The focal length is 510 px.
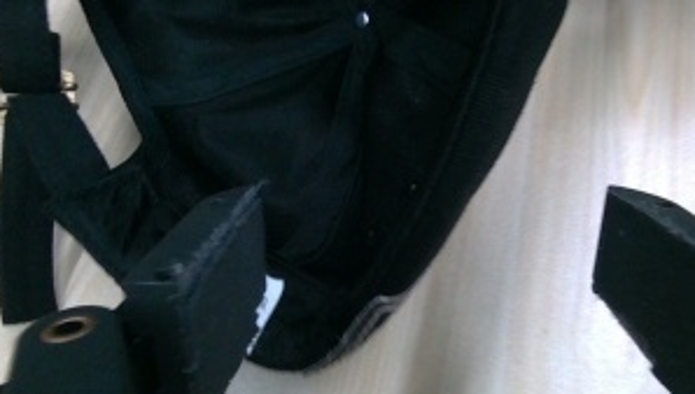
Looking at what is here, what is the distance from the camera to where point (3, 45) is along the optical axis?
0.176m

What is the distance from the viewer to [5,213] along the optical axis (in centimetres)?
19.8

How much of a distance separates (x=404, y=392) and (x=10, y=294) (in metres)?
0.143

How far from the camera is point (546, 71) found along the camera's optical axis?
207mm

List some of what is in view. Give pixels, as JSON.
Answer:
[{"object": "small brass buckle", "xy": [64, 82]}]

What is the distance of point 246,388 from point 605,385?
4.52 inches

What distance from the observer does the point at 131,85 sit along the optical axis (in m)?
0.213

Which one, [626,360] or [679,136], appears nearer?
[626,360]

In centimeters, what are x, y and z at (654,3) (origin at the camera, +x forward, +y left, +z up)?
(21.6, -13.9, 8.8)

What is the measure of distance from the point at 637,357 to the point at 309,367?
10.6 centimetres

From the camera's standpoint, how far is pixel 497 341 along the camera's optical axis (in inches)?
6.46

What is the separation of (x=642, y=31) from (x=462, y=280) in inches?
5.53

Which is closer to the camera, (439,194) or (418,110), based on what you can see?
(439,194)

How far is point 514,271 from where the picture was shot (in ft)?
0.568

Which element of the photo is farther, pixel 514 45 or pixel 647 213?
pixel 514 45

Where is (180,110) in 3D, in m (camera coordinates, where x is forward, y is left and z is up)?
(0.208, 0.066, 0.035)

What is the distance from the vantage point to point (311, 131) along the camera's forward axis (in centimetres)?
20.3

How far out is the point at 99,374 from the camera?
0.188ft
